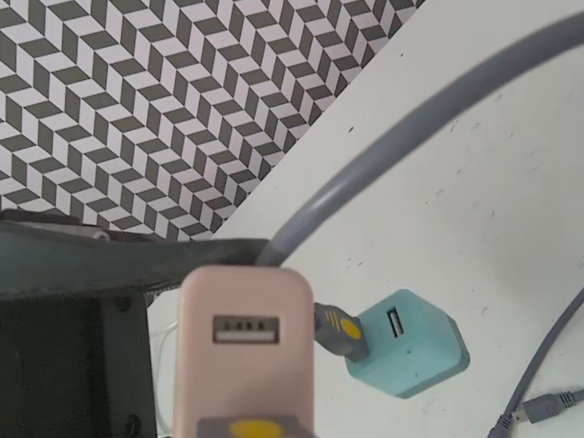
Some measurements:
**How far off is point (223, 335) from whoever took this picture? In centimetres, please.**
9.1 cm.

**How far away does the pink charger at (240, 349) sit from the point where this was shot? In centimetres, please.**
9.2 cm.

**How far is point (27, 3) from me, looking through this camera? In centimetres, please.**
49.7 cm.

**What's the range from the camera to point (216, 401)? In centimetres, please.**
9.0 cm.

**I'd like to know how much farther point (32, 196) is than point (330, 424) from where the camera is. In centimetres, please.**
23.2 cm.

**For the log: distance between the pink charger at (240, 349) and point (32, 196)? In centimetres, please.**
60.6 cm.

